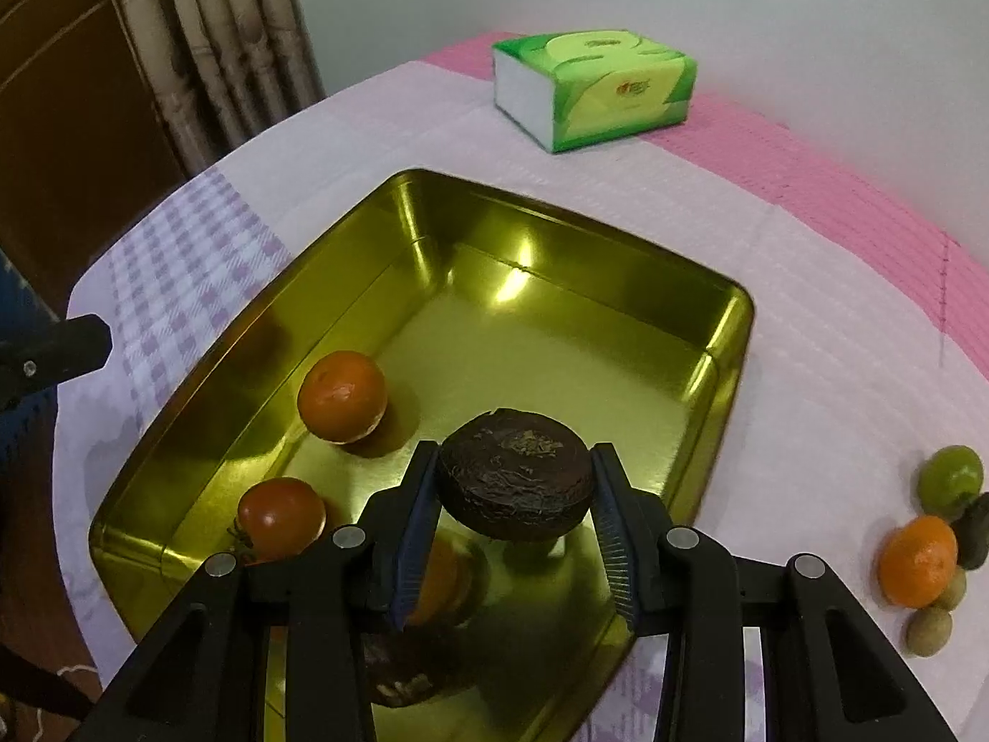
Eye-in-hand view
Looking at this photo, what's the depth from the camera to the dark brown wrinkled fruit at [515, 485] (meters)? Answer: About 0.100 m
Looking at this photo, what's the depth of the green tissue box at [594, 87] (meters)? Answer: About 0.256 m
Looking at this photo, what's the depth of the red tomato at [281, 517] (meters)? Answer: About 0.132 m
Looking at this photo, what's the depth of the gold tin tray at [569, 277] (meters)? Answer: About 0.207 m
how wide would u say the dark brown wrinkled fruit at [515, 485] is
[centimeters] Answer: About 3.8 cm
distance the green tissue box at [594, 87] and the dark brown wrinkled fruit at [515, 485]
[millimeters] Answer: About 261 mm
